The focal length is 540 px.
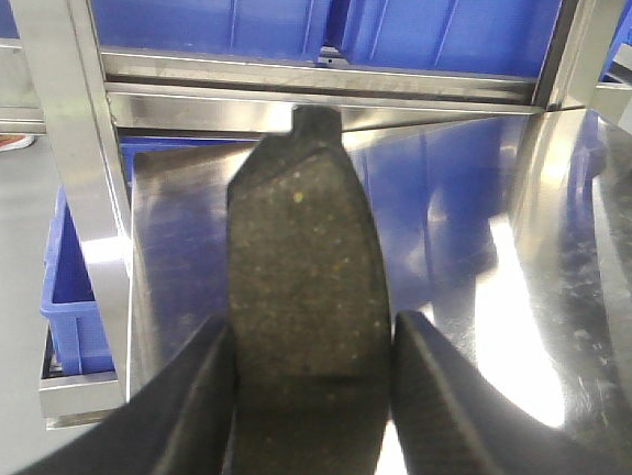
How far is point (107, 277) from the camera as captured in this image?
2.264ft

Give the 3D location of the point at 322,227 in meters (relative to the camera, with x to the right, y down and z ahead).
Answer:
(0.001, -0.002, 0.105)

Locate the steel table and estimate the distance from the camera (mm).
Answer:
[506, 258], 481 mm

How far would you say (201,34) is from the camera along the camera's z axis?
67.2cm

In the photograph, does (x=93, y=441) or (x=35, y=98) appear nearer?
(x=93, y=441)

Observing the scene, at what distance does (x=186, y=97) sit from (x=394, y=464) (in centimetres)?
42.5

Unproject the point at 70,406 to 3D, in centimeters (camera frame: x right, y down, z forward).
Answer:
(-36.5, 25.1, 82.6)

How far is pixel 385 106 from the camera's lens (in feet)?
2.172

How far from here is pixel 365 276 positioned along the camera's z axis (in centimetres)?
10.7

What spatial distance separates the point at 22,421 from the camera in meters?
1.253

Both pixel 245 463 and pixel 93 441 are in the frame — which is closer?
pixel 93 441

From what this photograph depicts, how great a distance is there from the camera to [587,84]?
721mm

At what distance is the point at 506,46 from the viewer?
0.755m

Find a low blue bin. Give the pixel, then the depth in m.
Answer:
[71,304], 0.771 m

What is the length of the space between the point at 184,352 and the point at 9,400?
55.92 inches

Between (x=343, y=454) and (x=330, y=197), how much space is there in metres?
0.056

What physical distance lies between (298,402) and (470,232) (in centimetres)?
42.8

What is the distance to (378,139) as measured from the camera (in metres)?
0.646
